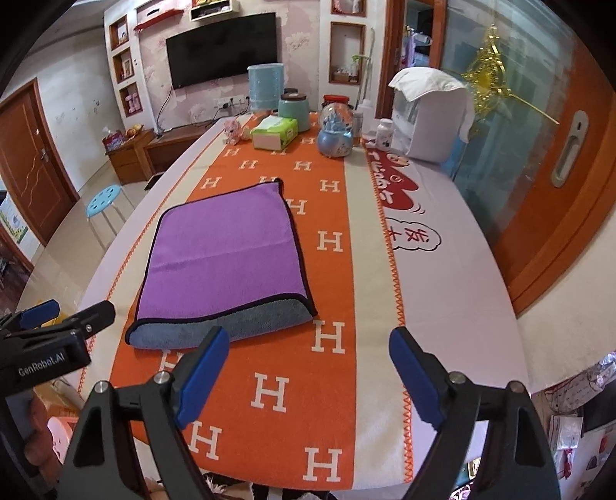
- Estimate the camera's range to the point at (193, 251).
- 15.5 inches.
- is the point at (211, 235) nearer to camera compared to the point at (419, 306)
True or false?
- false
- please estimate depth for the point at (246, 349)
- 11.6 inches or so.
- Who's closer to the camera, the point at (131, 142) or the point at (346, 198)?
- I'd say the point at (346, 198).
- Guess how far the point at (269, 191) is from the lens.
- 19.1 inches or so.
